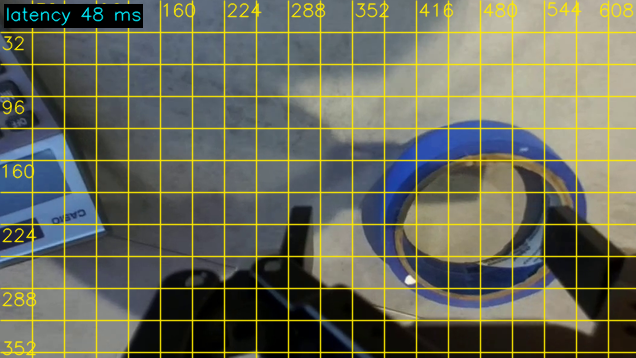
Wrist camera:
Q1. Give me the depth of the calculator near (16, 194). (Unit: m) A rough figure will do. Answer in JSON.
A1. {"answer_m": 0.21}

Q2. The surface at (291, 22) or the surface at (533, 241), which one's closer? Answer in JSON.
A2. {"answer": "surface at (291, 22)"}

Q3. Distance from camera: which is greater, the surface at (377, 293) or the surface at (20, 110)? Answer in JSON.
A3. {"answer": "surface at (377, 293)"}

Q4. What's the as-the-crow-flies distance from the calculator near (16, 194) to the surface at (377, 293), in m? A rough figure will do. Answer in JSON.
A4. {"answer_m": 0.18}

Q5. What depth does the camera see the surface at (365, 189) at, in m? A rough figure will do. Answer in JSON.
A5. {"answer_m": 0.22}

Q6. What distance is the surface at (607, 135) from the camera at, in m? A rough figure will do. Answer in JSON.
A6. {"answer_m": 0.20}

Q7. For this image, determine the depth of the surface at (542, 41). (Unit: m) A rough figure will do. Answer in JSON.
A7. {"answer_m": 0.18}

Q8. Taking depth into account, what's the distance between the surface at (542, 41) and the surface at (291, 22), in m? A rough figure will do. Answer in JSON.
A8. {"answer_m": 0.11}

